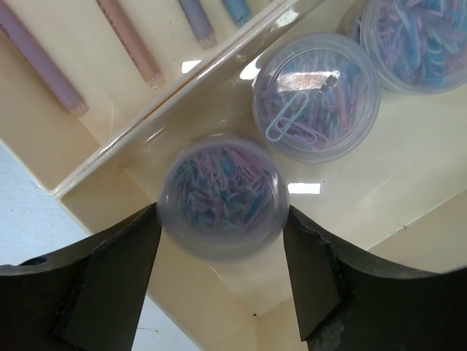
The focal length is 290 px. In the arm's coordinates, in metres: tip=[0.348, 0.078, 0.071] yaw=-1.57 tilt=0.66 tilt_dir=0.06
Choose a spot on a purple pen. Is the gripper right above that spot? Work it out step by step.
Purple pen: at (67, 98)
Going straight down, the gripper lands at: (221, 211)
Gap right in the image ≈ -0.103 m
Gap up in the image ≈ 0.059 m
Image right, in the arm's axes = (cos(yaw), sin(yaw)) = (cos(-1.57), sin(-1.57)) = (0.001, -1.000)
Image up, in the arm's axes = (-sin(yaw), cos(yaw)) = (1.000, 0.001)
Move = gap right × image right + gap up × image up = -0.103 × (0.001, -1.000) + 0.059 × (1.000, 0.001) = (0.059, 0.103) m
New position = tip + move = (0.348, 0.078) + (0.059, 0.103) = (0.407, 0.181) m
Length of the move = √(0.059² + 0.103²) = 0.119 m
Lined up (within 0.02 m)? 0.119 ≥ 0.02, so no
